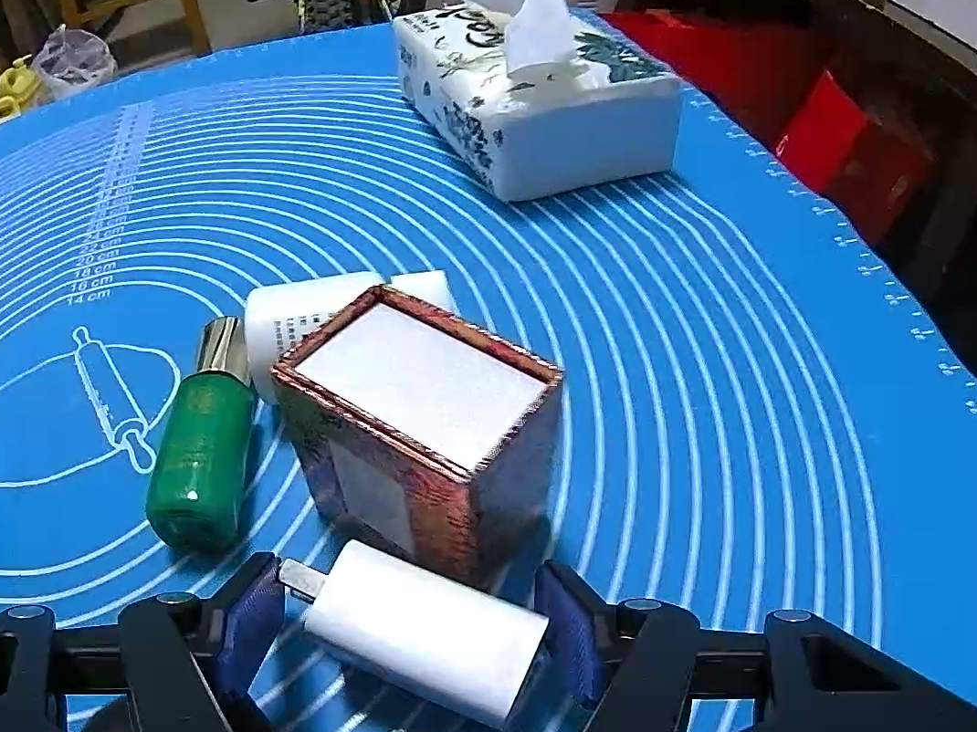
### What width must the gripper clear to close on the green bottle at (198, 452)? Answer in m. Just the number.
0.026

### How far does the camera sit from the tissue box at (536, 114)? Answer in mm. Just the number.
251

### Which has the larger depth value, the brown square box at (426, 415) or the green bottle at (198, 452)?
green bottle

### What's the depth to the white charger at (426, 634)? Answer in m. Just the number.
0.118

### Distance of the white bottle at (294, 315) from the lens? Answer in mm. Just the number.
196

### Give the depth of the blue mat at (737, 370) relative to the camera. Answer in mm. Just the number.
215

